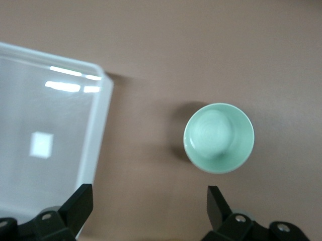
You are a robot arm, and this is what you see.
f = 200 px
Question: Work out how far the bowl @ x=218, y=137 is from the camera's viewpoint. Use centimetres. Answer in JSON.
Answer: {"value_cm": 37.1}

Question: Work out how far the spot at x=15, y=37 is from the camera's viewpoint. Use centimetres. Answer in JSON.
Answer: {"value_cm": 35.0}

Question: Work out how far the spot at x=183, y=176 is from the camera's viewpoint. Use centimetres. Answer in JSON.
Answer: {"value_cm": 38.0}

